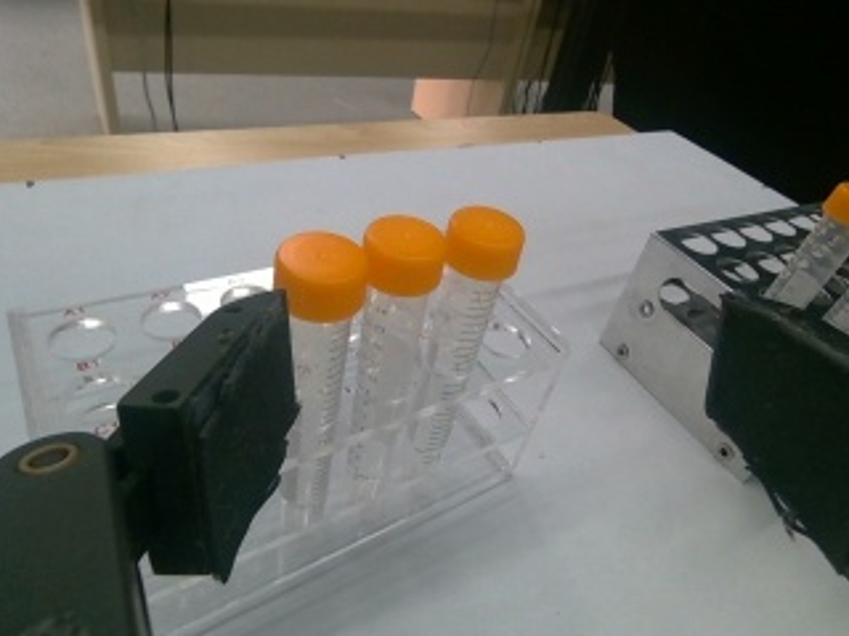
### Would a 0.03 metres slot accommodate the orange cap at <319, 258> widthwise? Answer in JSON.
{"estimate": true}

